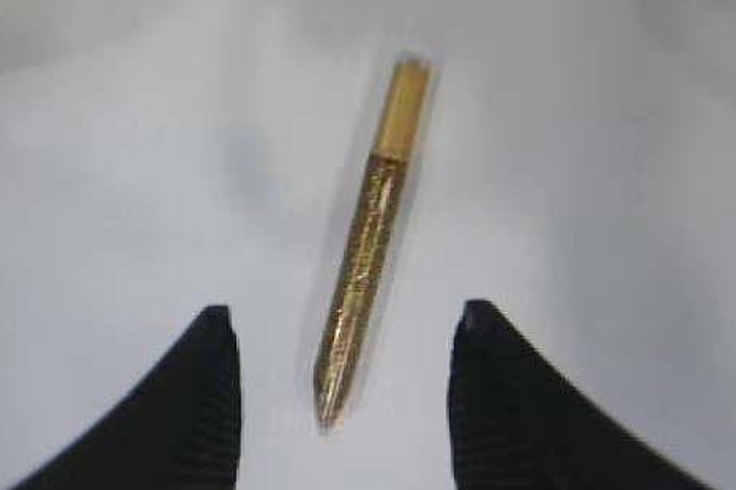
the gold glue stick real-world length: 5.1 in
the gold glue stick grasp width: 0.6 in
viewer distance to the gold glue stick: 10.3 in
